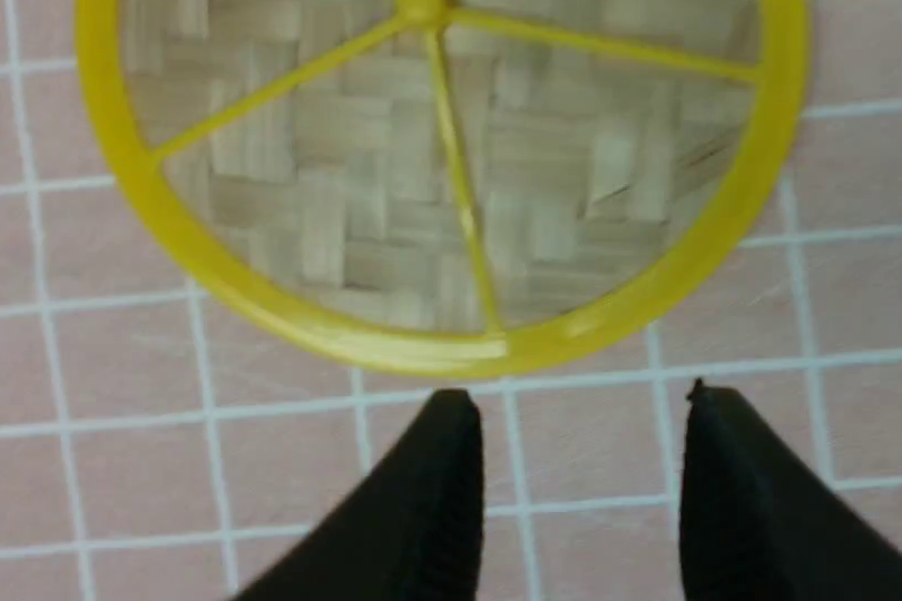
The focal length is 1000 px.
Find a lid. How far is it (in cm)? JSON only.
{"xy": [425, 135], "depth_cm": 28.1}
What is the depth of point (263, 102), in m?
0.286
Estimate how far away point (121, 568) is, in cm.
31.7
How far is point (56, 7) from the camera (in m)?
0.316
